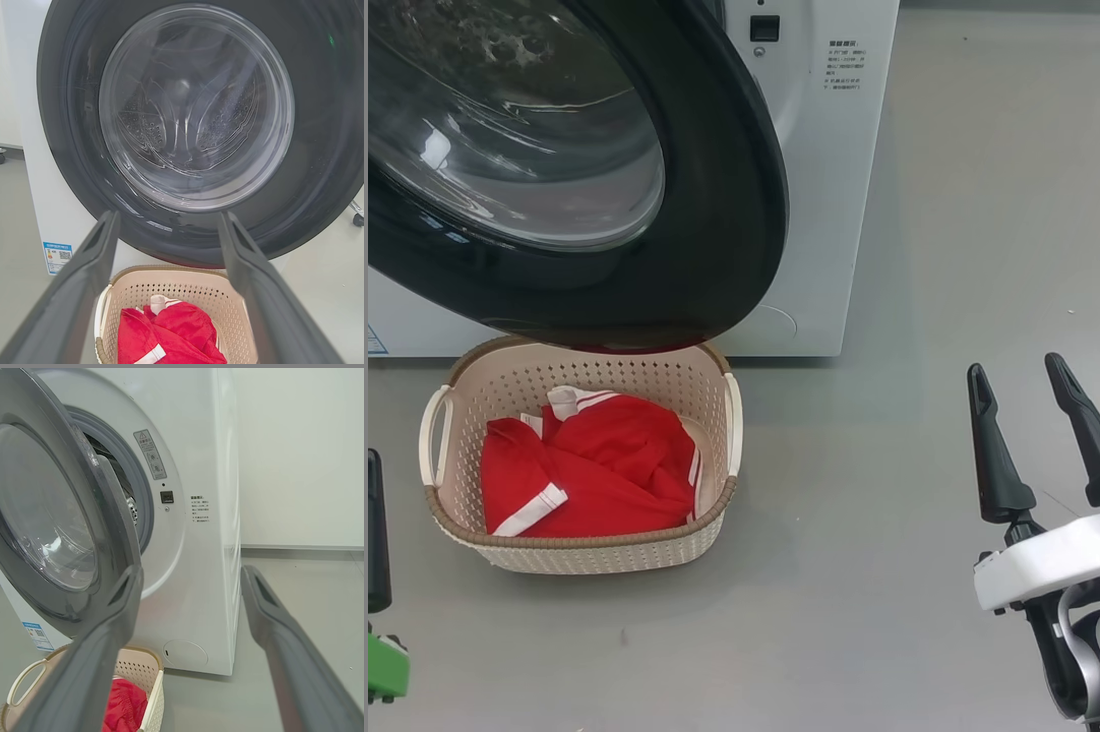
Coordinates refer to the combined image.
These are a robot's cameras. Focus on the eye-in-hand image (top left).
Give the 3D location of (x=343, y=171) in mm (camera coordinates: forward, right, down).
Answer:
(306, 198, -13)

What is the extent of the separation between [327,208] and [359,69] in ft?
0.542

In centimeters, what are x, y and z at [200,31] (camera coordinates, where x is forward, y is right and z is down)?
(35.3, 2.7, -21.1)

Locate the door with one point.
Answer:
(334, 125)

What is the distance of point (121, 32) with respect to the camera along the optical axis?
0.330 m

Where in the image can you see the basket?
(173,298)

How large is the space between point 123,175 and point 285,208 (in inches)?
10.53

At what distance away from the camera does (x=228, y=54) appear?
14.67 inches

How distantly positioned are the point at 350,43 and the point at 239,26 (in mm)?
141

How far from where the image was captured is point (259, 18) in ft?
1.065

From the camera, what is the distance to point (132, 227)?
0.418 metres

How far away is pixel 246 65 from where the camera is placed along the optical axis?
37.4 centimetres

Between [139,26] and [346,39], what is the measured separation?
24.6 cm

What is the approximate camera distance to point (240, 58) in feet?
1.221

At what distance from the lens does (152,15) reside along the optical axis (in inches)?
12.90

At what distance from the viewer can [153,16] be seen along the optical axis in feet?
1.078
